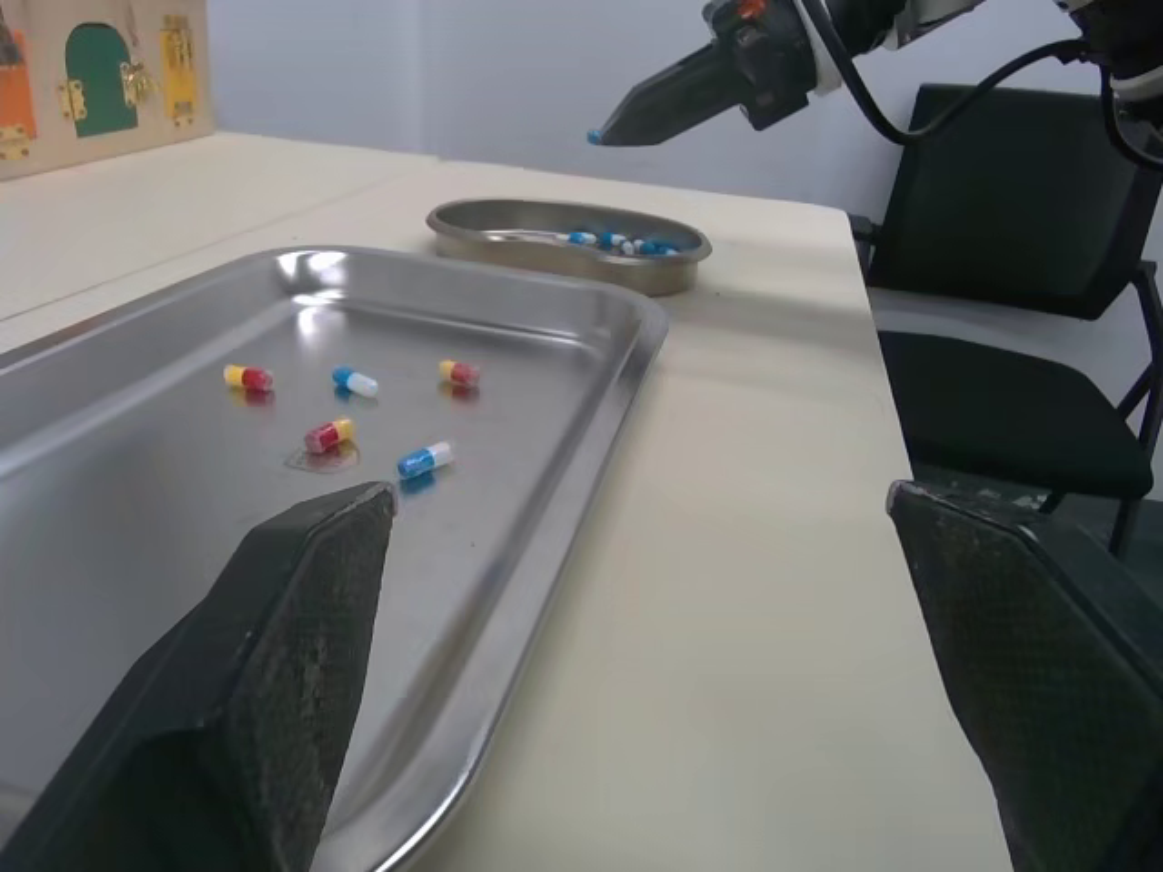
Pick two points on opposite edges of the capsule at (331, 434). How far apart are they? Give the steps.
Real size ≈ 1.8 cm
Edges: (306, 447), (353, 424)
Size in the image = √((353 − 306)² + (447 − 424)²) = 52 px
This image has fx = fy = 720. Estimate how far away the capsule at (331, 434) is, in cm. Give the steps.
Distance from the camera = focal length × real size ÷ size in the image = 720 × 1.8 ÷ 52 = 24.9 cm
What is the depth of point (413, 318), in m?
0.357
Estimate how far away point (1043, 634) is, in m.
0.070
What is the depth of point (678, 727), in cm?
16.3
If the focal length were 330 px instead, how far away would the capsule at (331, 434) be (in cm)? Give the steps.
Distance from the camera = focal length × real size ÷ size in the image = 330 × 1.8 ÷ 52 = 11.4 cm
